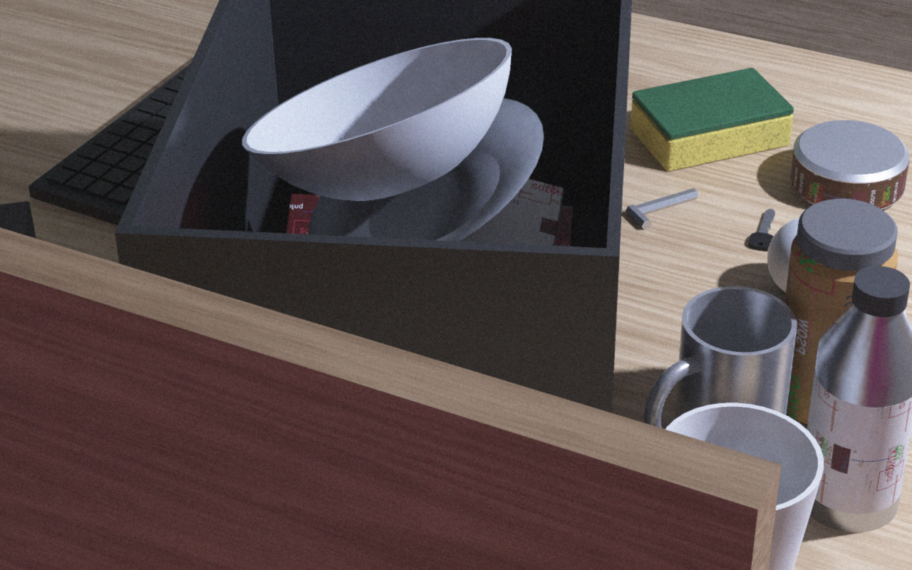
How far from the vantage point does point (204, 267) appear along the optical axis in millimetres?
932

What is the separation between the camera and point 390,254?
914 mm

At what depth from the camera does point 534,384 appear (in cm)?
95.6

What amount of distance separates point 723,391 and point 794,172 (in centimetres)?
32.7

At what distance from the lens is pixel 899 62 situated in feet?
9.643

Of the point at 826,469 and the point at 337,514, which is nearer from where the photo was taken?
the point at 337,514

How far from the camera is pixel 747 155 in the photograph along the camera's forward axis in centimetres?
138.7

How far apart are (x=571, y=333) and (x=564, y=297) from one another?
24 mm

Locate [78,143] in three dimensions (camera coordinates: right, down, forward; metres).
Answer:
(-0.299, -0.112, 1.415)

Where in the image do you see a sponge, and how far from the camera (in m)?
(711, 118), 1.365 m

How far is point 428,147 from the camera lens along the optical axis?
3.329ft

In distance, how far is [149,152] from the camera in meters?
1.371

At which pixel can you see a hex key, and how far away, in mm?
(657,206), 1322 mm

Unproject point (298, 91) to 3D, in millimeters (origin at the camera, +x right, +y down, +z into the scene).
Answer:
(-115, -140, 1299)

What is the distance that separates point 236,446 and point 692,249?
0.759 m

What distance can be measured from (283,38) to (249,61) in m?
0.079

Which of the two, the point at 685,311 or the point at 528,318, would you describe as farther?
the point at 685,311

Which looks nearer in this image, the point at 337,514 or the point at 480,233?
the point at 337,514

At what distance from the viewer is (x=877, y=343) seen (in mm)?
982
